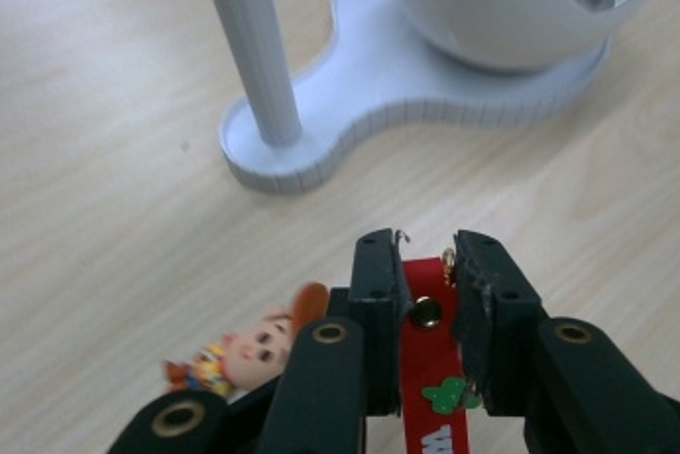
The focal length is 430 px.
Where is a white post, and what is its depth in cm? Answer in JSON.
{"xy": [242, 34], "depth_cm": 15.0}
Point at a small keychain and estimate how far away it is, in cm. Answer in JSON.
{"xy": [238, 362], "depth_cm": 15.5}
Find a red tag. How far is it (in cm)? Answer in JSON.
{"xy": [429, 360], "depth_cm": 9.1}
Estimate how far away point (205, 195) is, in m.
0.20
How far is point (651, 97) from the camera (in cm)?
23.4
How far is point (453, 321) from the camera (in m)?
0.09
